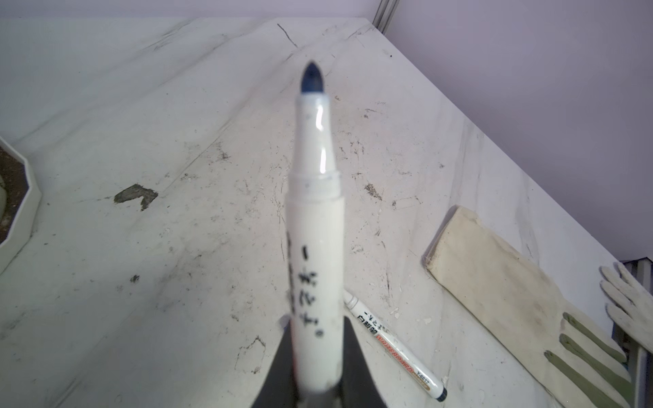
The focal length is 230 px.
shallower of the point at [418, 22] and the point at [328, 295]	point at [328, 295]
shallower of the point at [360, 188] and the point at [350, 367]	point at [350, 367]
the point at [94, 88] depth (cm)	25.3
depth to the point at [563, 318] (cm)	28.3
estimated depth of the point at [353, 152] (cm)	33.0
